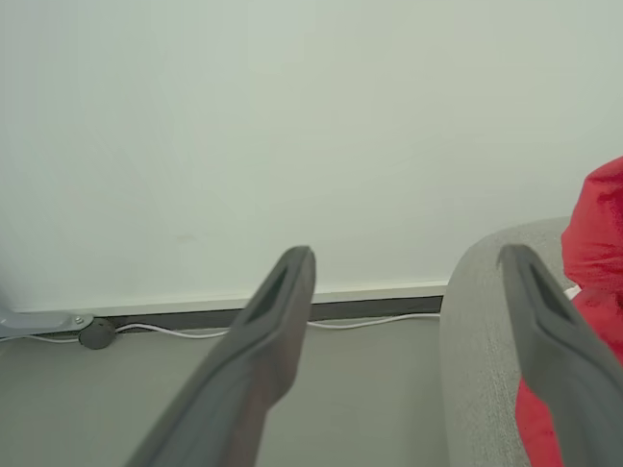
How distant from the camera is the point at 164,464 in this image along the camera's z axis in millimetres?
66

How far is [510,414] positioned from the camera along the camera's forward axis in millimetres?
300

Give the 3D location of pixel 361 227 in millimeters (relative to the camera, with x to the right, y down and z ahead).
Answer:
(87, -10, 798)

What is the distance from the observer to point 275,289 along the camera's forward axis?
99mm

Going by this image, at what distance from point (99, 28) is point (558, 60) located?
0.644 m

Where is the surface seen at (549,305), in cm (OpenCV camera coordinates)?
(4.7, 1.4, 8.8)

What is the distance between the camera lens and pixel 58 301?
1.001m

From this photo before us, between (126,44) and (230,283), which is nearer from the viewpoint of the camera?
(126,44)

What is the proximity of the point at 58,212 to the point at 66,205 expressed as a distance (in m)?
0.026

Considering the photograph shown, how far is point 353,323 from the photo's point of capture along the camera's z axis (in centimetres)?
88.4

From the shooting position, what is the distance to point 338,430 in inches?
27.63

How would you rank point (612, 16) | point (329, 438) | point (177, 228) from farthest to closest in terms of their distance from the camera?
point (177, 228)
point (329, 438)
point (612, 16)

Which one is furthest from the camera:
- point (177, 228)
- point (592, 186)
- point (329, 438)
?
point (177, 228)

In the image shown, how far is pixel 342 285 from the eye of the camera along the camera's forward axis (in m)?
0.868

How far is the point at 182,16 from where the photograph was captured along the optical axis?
26.55 inches

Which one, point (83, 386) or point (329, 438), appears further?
point (83, 386)

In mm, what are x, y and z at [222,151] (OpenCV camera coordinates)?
(-136, -129, 772)

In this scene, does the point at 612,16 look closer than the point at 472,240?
Yes

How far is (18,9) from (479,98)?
0.661m

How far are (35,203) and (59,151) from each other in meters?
0.122

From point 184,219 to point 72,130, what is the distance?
0.708 feet

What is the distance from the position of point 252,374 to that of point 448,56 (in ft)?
2.105

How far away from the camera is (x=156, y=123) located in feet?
2.521
